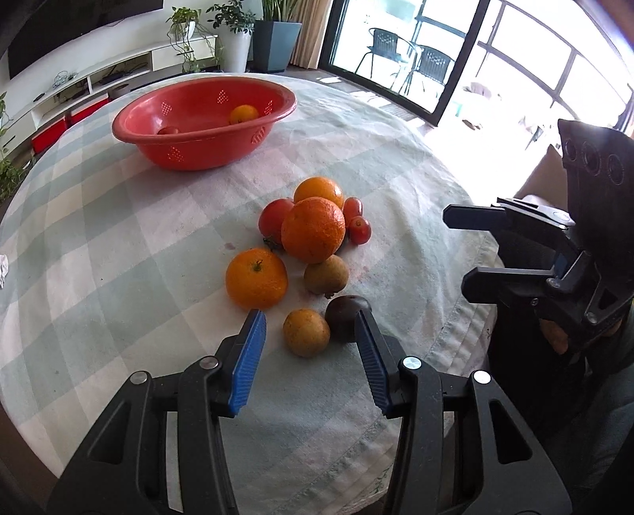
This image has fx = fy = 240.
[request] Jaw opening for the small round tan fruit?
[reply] roughly 2.6 cm
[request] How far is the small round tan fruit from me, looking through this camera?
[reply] roughly 12.6 cm
